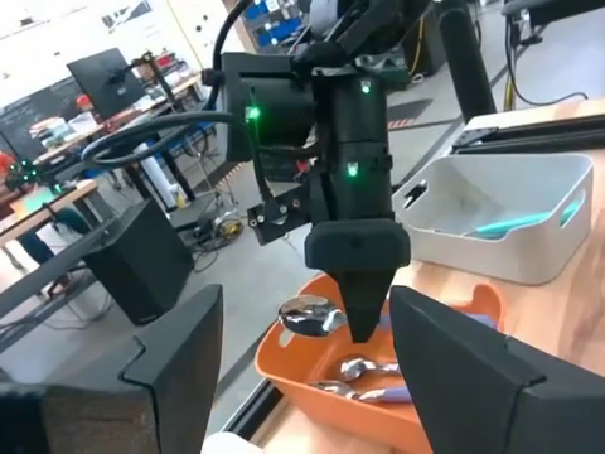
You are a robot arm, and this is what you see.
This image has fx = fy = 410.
Estimate the camera's range to the point at (x=250, y=260). (in centimeters)
256 centimeters.
Can you tell how far the point at (x=542, y=179) is from the camera? (in centimeters)
49 centimeters.
I'm wondering how far the point at (x=541, y=151) is from the point at (x=542, y=179). (in centimeters)
18 centimeters.
Tell which is farther away: the point at (x=541, y=151) or the point at (x=264, y=260).
The point at (x=264, y=260).
